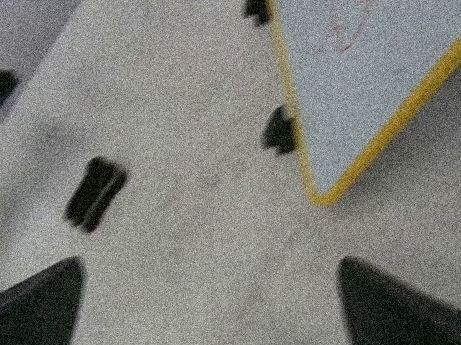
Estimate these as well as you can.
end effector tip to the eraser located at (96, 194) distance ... 30.4 centimetres.
